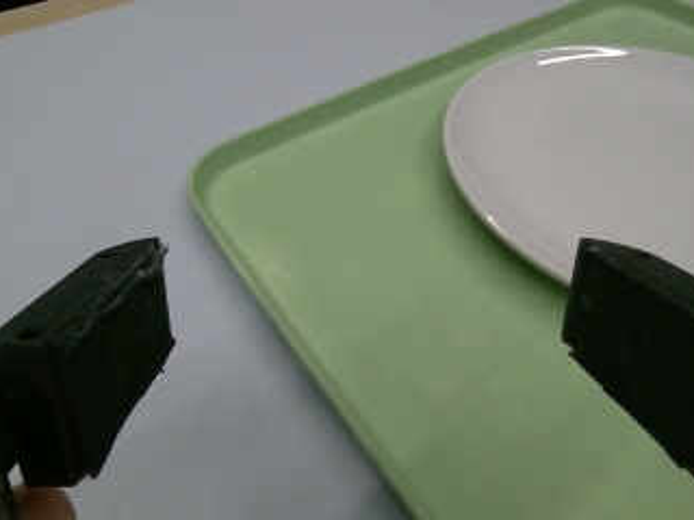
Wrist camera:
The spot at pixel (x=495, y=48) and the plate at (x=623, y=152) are 4.6 inches apart.
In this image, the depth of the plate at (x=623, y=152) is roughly 10.2 inches.
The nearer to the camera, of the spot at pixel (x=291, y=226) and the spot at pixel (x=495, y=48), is the spot at pixel (x=291, y=226).
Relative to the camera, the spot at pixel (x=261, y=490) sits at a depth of 6.0 inches.
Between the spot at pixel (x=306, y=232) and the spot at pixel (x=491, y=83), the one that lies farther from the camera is the spot at pixel (x=491, y=83).
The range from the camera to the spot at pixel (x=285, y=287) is 7.8 inches.
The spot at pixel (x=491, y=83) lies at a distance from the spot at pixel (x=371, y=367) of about 7.5 inches.
